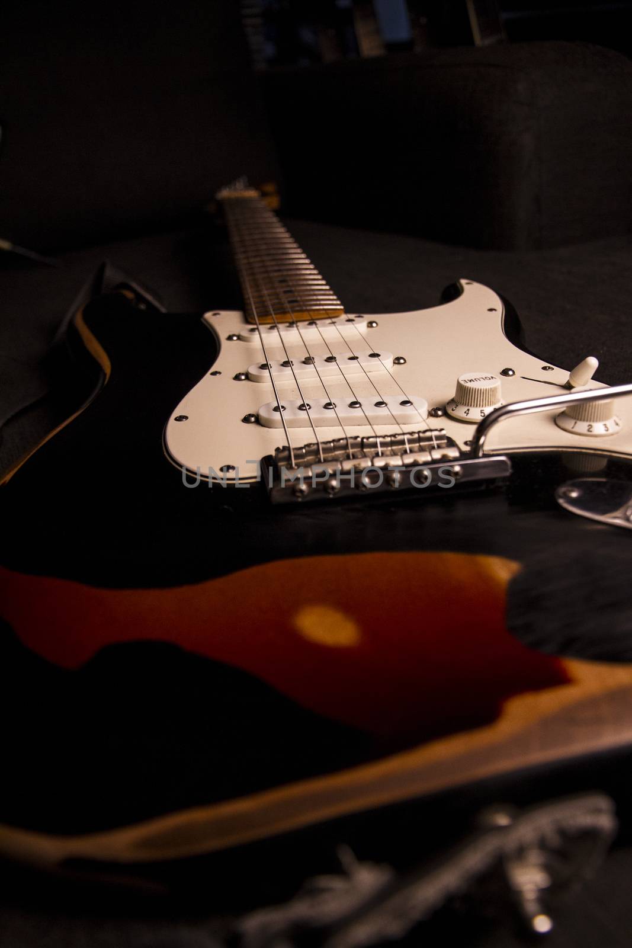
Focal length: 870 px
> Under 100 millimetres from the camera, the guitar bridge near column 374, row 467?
no
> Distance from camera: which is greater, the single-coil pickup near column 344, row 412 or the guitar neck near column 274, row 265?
the guitar neck
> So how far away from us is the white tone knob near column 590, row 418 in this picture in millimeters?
359 millimetres
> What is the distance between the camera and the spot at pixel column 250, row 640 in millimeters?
277 millimetres
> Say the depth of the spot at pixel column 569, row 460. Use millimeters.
351 millimetres
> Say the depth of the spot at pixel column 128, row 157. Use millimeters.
818 millimetres
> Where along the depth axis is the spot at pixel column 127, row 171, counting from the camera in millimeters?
821 millimetres
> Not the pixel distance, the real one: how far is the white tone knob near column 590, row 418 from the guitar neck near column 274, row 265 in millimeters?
312 millimetres
